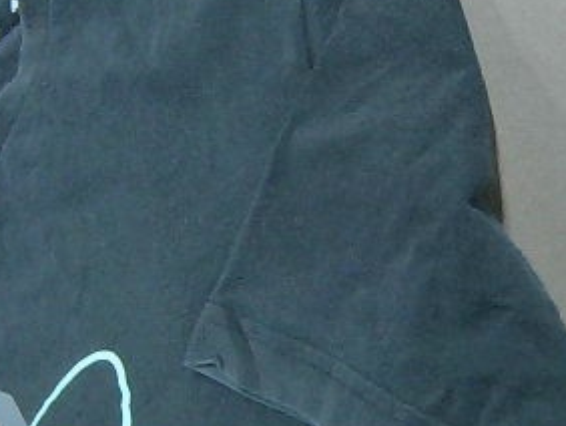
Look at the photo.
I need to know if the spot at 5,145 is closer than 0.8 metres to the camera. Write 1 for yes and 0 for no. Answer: 1
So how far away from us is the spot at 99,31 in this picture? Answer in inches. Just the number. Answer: 16.3
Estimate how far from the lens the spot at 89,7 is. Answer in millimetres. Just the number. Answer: 418
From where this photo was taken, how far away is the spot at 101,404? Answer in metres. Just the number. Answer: 0.372
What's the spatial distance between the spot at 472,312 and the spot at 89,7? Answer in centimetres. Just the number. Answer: 23.3
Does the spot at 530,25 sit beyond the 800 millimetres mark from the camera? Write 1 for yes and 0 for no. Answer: 0
